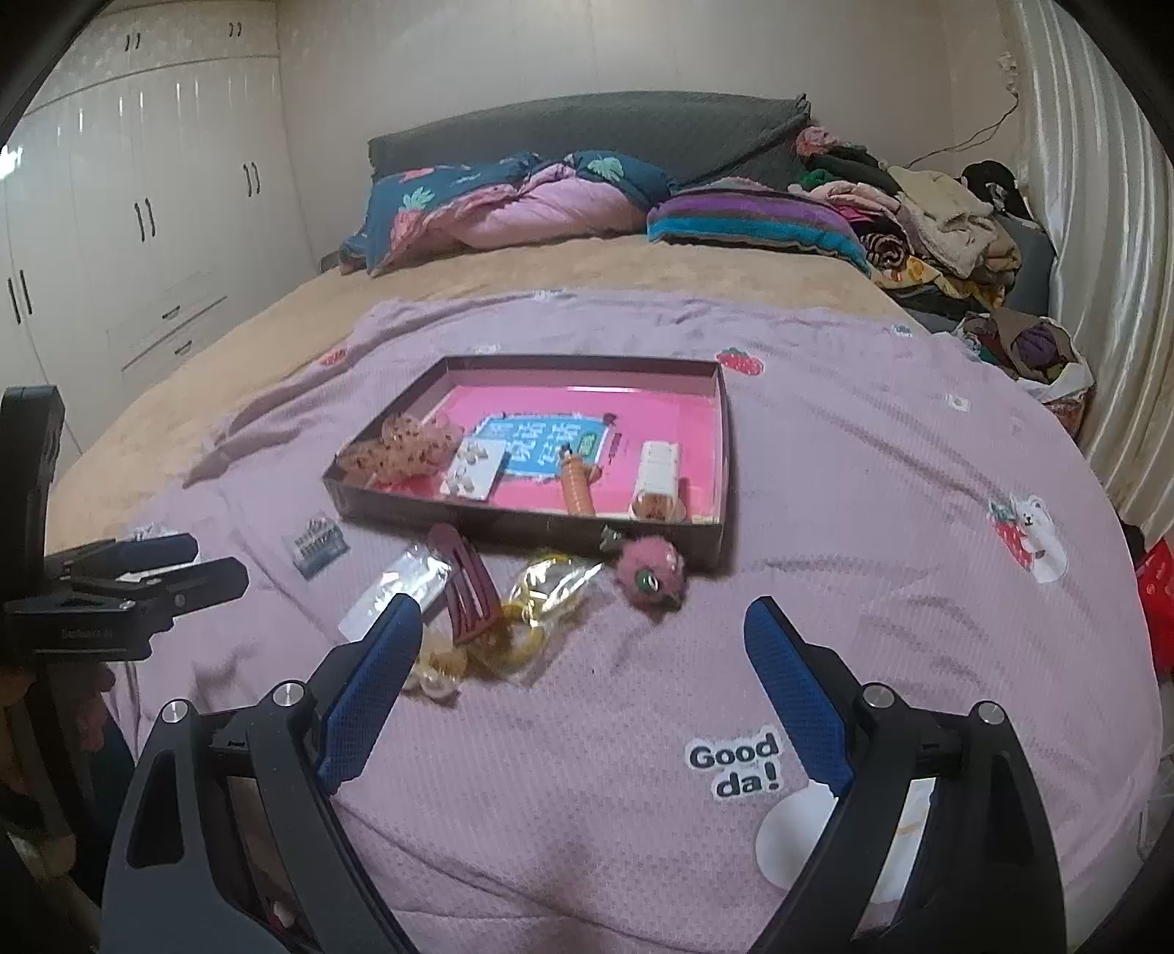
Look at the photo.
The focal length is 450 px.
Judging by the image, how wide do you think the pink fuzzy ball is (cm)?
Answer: 3.8
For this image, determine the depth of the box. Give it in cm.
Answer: 43.4
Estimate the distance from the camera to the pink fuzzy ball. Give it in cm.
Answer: 24.2
